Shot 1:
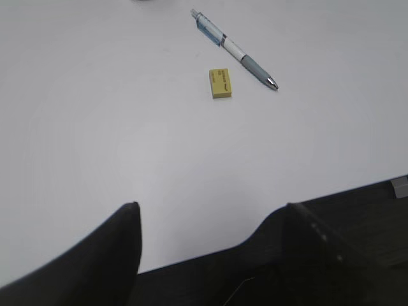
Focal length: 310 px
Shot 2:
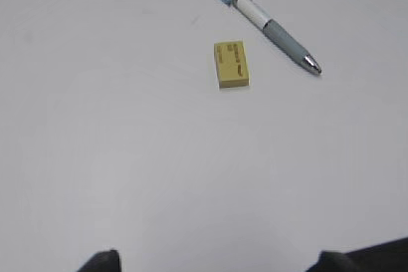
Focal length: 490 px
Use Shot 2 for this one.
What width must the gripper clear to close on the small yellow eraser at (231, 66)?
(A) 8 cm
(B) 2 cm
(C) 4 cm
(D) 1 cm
B
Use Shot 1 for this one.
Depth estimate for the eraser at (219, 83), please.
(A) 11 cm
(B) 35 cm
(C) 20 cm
B
